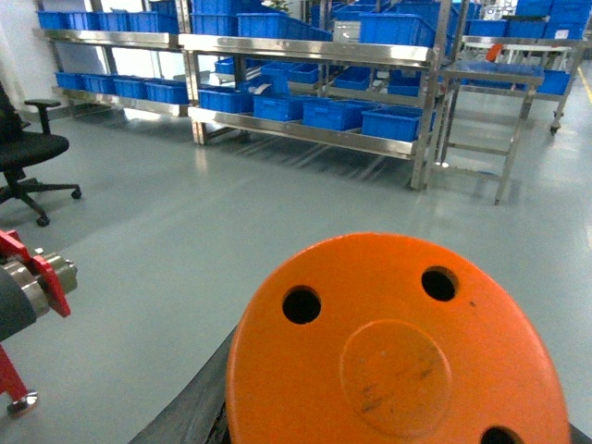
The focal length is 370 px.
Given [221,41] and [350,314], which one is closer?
[350,314]

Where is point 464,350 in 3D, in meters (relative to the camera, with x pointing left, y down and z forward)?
(-0.033, 0.024, 0.075)

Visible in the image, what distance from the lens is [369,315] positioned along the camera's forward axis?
80 millimetres

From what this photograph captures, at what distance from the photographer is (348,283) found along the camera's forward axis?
0.084 meters

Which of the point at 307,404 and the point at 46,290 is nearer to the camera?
the point at 307,404

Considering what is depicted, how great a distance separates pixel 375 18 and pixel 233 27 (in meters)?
1.056

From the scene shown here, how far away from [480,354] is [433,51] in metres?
2.396

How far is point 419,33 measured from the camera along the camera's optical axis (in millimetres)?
2091

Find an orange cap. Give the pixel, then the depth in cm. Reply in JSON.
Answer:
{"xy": [398, 351], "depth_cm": 7.5}

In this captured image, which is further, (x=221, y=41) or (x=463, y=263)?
(x=221, y=41)

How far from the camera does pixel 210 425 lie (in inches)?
2.80

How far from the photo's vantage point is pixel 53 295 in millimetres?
516

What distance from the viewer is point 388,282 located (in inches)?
3.33

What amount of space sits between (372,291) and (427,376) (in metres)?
0.020

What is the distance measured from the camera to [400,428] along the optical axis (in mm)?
66

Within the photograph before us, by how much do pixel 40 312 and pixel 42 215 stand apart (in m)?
1.928

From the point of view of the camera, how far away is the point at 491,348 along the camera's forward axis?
76mm

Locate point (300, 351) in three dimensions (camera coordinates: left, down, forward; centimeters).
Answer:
(0.0, 2.5, 7.6)
